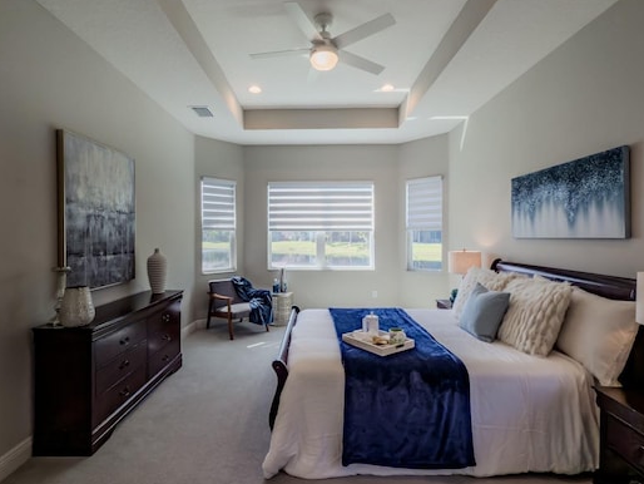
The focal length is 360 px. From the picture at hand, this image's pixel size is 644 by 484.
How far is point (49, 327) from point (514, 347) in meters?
3.11

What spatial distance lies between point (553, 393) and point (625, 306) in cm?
64

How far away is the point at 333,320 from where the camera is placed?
3.21 metres

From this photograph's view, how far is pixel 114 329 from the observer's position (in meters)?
2.58

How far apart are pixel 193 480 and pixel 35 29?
9.98ft

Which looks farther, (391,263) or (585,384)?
(391,263)

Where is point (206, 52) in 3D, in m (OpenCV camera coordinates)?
(-1.10, -1.80, 3.29)

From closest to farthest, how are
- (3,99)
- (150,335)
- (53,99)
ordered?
(3,99) → (53,99) → (150,335)

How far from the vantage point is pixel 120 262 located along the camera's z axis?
129 inches

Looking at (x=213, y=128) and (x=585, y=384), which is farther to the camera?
(x=213, y=128)

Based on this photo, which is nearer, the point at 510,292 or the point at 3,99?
the point at 3,99

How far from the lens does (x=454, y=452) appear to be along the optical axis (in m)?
2.17

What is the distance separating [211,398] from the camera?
10.4 feet

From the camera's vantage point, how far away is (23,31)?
2.15 meters

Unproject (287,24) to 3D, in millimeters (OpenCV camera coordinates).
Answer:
(-297, -1863, 2993)

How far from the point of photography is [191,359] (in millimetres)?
4089

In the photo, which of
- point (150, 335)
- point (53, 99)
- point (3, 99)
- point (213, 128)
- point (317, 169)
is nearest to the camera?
point (3, 99)

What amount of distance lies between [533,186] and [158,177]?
3.98 meters

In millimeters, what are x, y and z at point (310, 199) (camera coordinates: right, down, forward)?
(-208, -716, 6002)

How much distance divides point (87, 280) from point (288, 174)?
12.1ft

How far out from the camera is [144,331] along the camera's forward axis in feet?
10.1

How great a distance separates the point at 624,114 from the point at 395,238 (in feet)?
12.4

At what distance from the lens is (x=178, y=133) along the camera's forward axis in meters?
4.72
